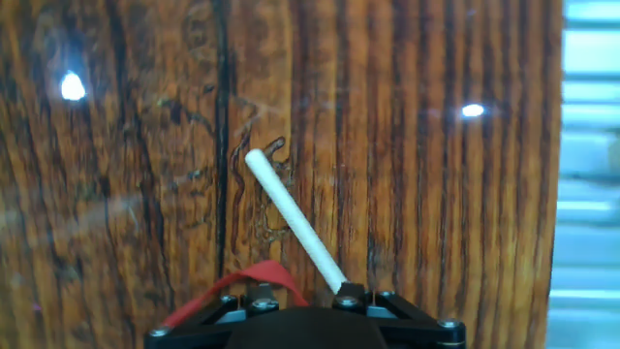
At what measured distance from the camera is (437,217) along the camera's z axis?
14.53 inches

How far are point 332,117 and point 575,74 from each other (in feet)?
0.641

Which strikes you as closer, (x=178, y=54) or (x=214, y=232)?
(x=178, y=54)

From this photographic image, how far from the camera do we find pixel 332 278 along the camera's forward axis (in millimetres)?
372

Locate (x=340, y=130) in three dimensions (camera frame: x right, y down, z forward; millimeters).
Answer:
(22, -33, 355)

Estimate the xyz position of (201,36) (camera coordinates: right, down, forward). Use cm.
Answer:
(-8.7, -10.4, 34.2)

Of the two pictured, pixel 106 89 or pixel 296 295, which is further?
pixel 296 295

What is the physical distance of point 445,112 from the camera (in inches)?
13.87

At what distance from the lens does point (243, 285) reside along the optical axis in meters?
0.382

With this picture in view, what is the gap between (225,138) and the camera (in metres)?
0.356

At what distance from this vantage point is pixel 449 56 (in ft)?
1.129

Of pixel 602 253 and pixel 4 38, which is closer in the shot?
pixel 4 38

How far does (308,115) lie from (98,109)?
0.554 feet

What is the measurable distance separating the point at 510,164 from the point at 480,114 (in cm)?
4.8

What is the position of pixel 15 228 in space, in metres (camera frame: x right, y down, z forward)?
(-0.253, 0.049, 0.373)

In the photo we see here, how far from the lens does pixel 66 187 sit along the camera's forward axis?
0.366 m

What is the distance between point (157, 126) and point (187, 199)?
64mm

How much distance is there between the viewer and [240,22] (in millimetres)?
340

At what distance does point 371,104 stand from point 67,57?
9.55 inches

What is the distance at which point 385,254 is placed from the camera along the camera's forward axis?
376 millimetres

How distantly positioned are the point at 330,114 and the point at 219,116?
0.090 m
